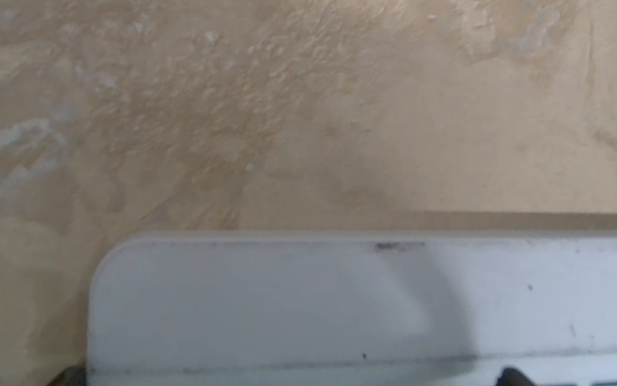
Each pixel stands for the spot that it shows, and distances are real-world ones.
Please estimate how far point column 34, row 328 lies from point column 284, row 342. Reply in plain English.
Looks like 5.4 cm.

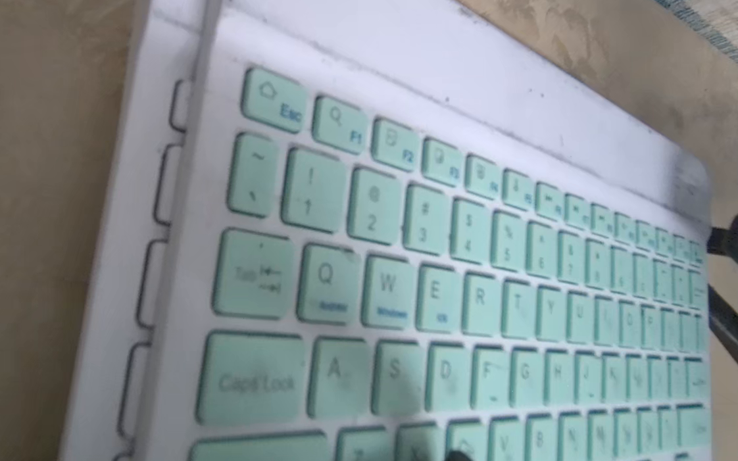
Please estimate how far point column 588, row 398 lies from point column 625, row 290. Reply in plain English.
Looks like 3.8 cm.

